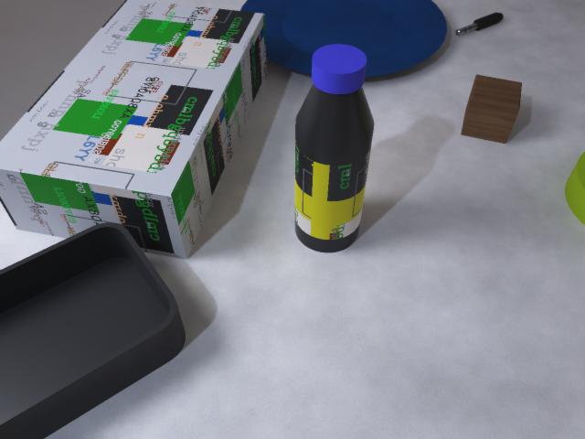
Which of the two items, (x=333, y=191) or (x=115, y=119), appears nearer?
(x=333, y=191)

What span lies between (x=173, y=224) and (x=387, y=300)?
151 mm

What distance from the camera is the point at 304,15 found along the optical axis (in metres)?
0.61

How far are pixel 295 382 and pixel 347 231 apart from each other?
11.0cm

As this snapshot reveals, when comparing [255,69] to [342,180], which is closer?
[342,180]

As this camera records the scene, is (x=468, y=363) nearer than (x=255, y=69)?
Yes

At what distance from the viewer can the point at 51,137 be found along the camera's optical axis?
36.8 cm

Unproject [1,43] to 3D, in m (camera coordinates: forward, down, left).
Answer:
(1.723, -0.566, 0.936)

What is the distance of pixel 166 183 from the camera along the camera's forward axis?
1.112 ft

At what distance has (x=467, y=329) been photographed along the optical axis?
344mm

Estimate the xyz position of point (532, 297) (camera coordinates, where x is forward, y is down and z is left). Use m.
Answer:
(0.360, 0.053, -0.161)

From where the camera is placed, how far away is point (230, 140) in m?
0.44

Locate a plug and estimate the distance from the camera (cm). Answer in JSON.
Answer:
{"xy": [482, 23], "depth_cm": 58.3}

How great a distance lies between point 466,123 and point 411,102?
0.207 feet

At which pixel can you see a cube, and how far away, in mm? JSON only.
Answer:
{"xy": [492, 109], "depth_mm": 444}

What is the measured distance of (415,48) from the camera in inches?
21.47

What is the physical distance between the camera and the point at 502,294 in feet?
1.19

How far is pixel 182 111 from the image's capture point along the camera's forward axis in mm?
388

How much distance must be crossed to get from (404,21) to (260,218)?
1.056 ft
